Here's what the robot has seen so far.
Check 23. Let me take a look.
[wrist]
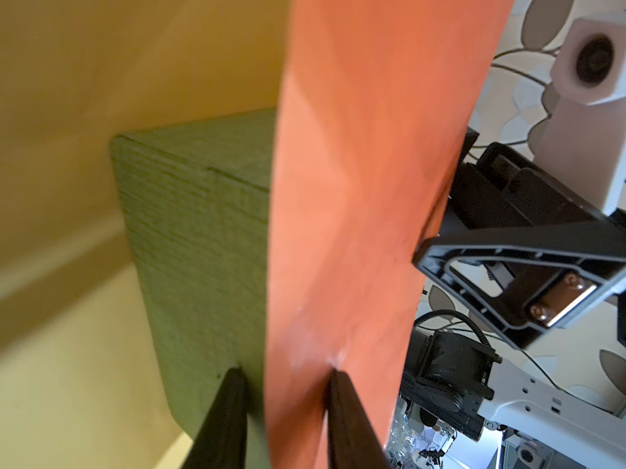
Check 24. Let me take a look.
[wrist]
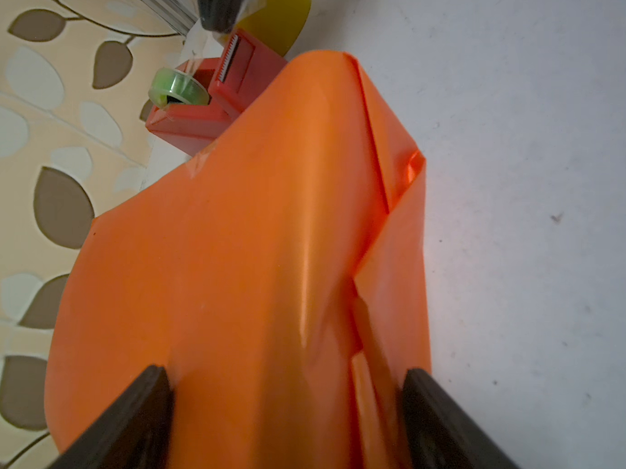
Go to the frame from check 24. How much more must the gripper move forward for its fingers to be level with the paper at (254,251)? about 11 mm
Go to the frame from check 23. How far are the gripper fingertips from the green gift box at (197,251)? about 50 mm
